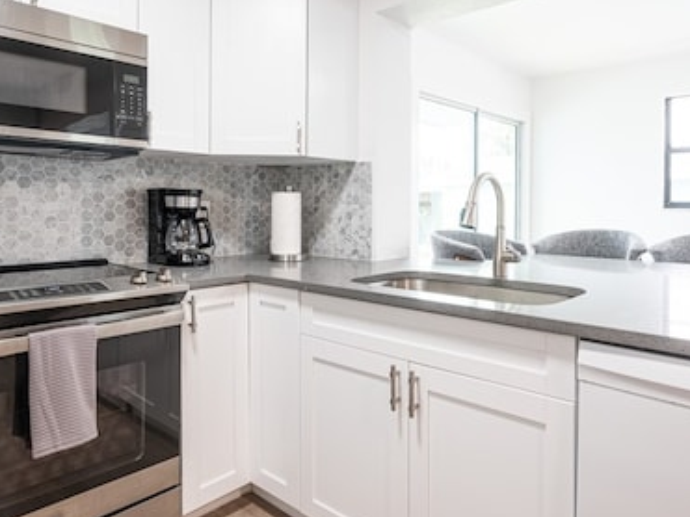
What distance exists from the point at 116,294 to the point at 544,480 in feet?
4.18

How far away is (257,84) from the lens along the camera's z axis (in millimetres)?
2126

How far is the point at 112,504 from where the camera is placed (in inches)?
66.3

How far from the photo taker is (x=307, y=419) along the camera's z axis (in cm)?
189

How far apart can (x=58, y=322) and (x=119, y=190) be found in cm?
89

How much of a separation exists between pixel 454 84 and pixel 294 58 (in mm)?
2573

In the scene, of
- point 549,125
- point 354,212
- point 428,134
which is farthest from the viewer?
point 549,125

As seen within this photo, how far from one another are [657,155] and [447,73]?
2.23 meters

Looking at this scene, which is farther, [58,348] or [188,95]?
[188,95]

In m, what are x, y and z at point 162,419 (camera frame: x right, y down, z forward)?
(-0.60, 0.52, 1.77)

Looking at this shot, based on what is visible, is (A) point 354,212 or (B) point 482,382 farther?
(A) point 354,212

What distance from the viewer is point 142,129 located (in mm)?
1834

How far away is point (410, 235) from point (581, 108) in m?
3.64

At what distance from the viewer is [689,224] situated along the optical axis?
461 cm

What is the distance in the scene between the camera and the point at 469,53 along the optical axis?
4466mm

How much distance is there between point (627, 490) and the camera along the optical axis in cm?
115

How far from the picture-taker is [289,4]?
2.08 metres

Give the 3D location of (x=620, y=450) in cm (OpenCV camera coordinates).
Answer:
(60, 41, 115)

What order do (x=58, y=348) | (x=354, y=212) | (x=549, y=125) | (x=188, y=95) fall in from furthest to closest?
(x=549, y=125) → (x=354, y=212) → (x=188, y=95) → (x=58, y=348)

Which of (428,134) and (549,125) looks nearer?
(428,134)

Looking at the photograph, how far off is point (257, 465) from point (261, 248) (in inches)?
43.2

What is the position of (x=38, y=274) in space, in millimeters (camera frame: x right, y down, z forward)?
(-1097, 48, 1890)

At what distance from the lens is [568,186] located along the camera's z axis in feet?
17.6
